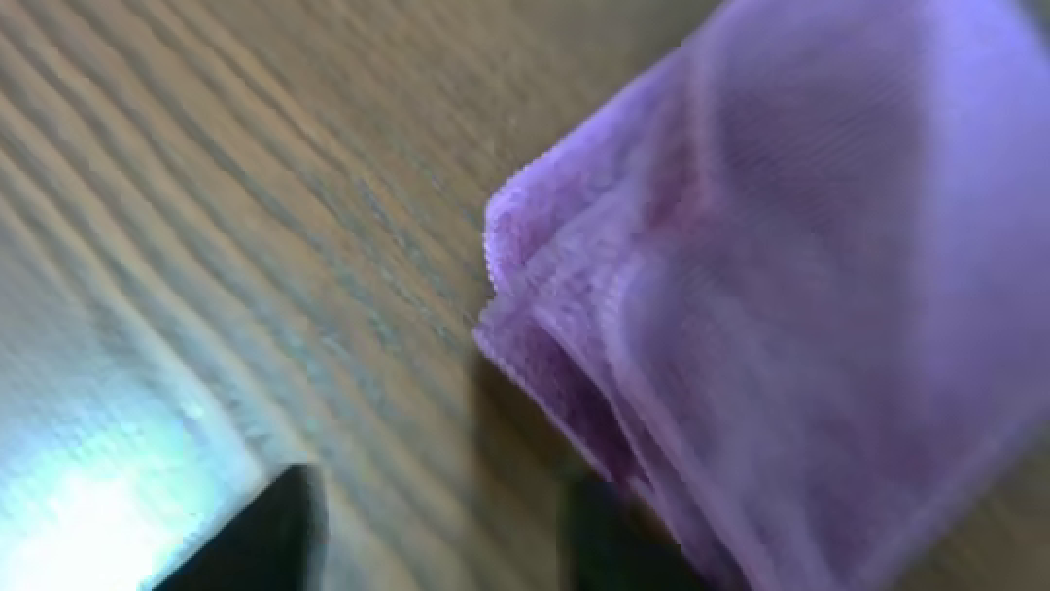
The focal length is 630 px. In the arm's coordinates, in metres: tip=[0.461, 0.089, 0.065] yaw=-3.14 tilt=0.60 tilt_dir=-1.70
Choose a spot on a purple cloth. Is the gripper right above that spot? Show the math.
Purple cloth: at (767, 321)
Spot straight below the gripper: (408, 438)
Gap right in the image ≈ 0.075 m
Gap up in the image ≈ 0.029 m
Image right, in the arm's axes = (cos(yaw), sin(yaw)) = (cos(-3.14), sin(-3.14)) = (-1.000, -0.002)
Image up, in the arm's axes = (-sin(yaw), cos(yaw)) = (0.002, -1.000)
Move = gap right × image right + gap up × image up = 0.075 × (-1.000, -0.002) + 0.029 × (0.002, -1.000) = (-0.075, -0.029) m
Target = tip + move = (0.461, 0.089) + (-0.075, -0.029) = (0.386, 0.060) m
Length of the move = √((-0.075)² + (-0.029)²) = 0.080 m
Lined up (within 0.02 m)? 0.080 ≥ 0.02, so no
